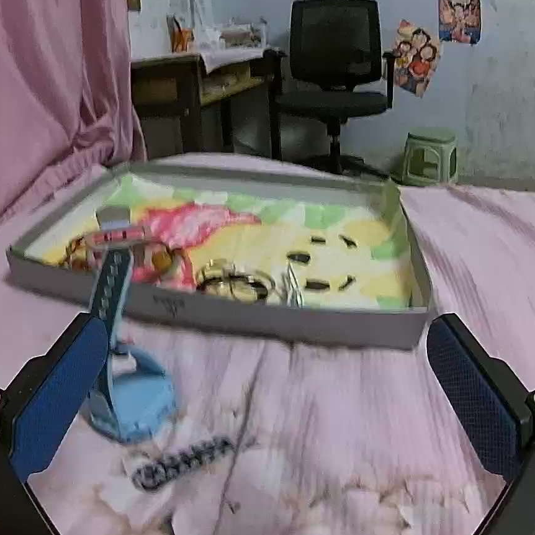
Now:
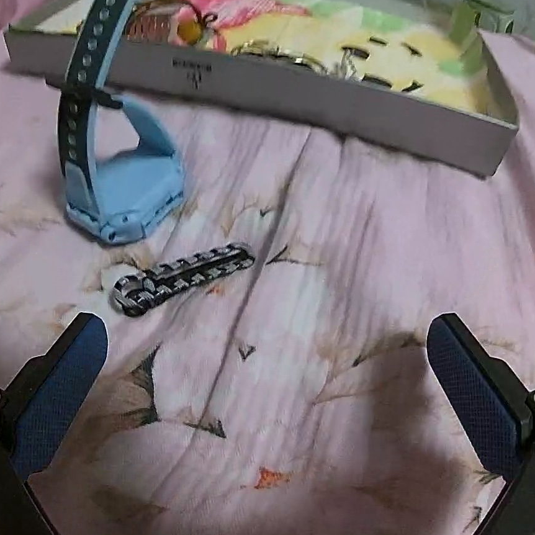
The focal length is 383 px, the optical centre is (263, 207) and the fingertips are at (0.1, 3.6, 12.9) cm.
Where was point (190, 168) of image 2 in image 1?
[177, 383]
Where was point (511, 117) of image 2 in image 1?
[427, 300]
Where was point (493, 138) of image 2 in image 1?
[411, 322]
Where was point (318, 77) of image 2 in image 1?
[267, 306]
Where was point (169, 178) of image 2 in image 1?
[164, 393]
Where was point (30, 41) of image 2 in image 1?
[31, 267]
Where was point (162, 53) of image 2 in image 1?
[144, 290]
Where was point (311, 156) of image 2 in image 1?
[266, 368]
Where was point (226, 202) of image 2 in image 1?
[207, 408]
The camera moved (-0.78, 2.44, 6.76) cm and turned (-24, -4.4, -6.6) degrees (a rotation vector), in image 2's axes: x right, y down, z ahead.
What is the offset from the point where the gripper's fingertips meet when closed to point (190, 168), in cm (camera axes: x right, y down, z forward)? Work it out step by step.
Same point in image 1: (177, 383)
Lens distortion: too large to triangulate
Depth ≈ 17.7 cm
Right of the camera = (x − centre x) × depth ÷ focal length = (190 − 263) × 17.7 ÷ 383 = -3.4 cm
Down from the camera = (y − centre y) × depth ÷ focal length = (168 − 207) × 17.7 ÷ 383 = -1.8 cm
Offset = (right, down, depth) − fingertips = (-3.4, -1.8, 17.7) − (0.1, 3.6, 12.9) = (-3.5, -5.4, 4.8) cm
Between the fingers? no
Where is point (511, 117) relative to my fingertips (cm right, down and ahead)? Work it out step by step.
Same point in image 1: (427, 300)
Lens distortion: too large to triangulate
Depth ≈ 18.1 cm
Right of the camera ≈ 14.2 cm
Down from the camera ≈ -5.2 cm
Offset = (right, down, depth) − fingertips = (14.2, -5.2, 18.1) − (0.1, 3.6, 12.9) = (14.1, -8.8, 5.2) cm
Between the fingers? no
